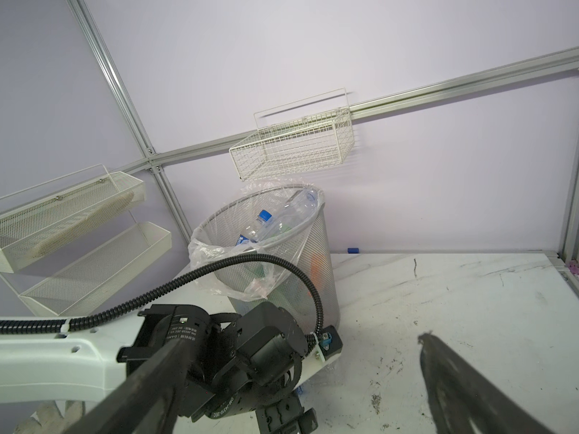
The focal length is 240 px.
closest to cam between the spot at pixel x=172, y=88 and the spot at pixel x=420, y=130? The spot at pixel x=420, y=130
closest to cam between the spot at pixel x=57, y=212 and the spot at pixel x=376, y=355? The spot at pixel x=376, y=355
closest to cam between the spot at pixel x=436, y=208 and the spot at pixel x=437, y=21? The spot at pixel x=437, y=21
What's the camera depth reading for the spot at pixel x=576, y=283, in inches? Round it. 19 in
Using depth, how far is the spot at pixel x=376, y=355 from the spot at pixel x=576, y=283, in inches? Round it. 17 in
